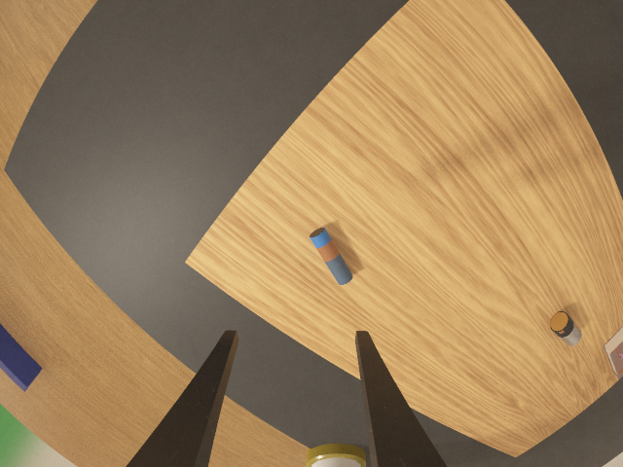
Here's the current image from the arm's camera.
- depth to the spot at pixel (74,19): 76.5cm.
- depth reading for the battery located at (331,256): 25.4cm.
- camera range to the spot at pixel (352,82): 21.4cm.
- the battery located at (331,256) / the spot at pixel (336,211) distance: 3.6cm.
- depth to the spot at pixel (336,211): 25.4cm.
